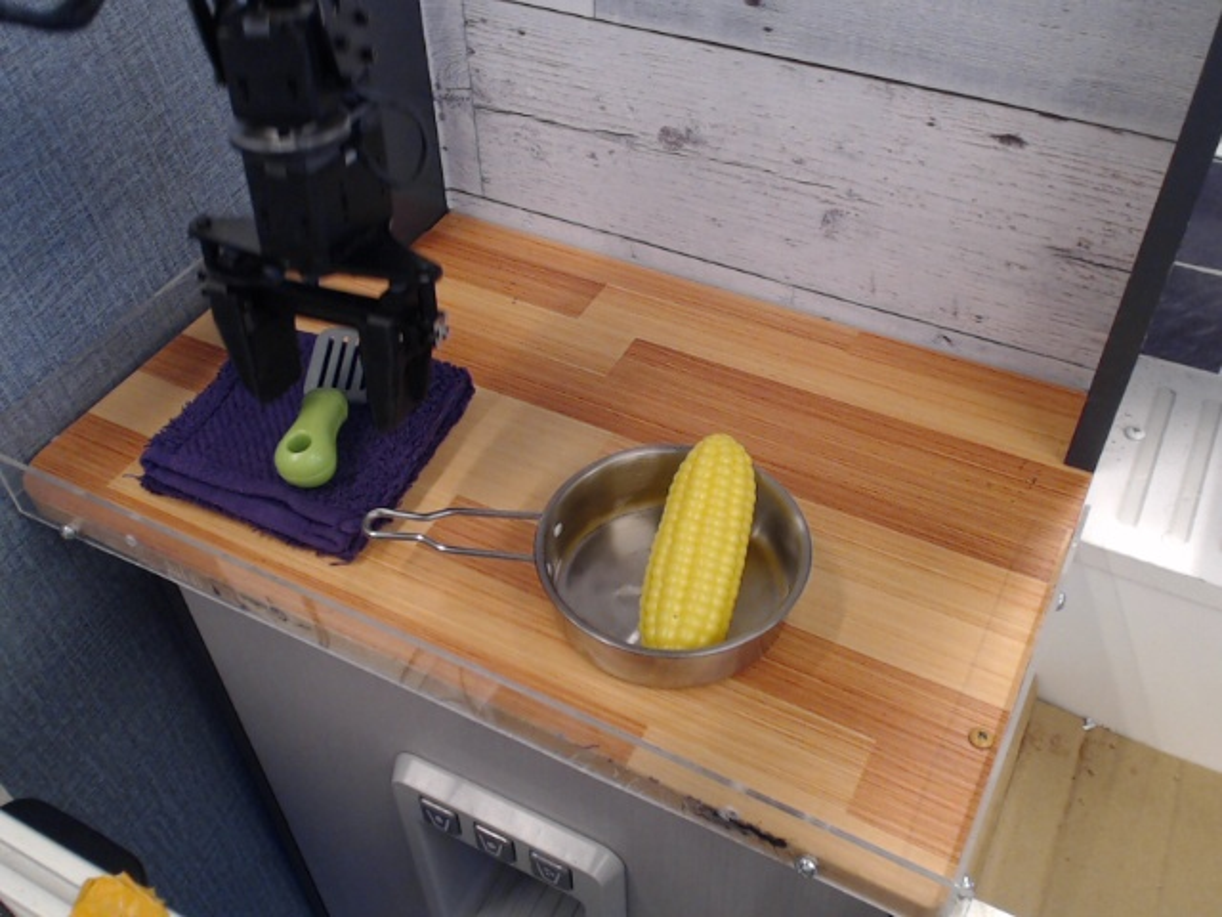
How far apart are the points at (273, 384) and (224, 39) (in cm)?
13.8
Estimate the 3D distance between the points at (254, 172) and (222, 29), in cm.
4.7
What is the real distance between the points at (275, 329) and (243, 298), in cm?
2.5
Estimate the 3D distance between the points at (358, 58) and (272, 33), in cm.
3.4
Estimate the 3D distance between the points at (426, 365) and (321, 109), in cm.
10.1
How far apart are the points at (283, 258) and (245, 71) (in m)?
0.06
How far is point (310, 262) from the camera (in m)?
0.40
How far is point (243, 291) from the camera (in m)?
0.42
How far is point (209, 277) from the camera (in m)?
0.42
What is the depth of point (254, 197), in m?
0.39
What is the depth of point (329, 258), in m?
0.40
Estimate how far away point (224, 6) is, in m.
0.38
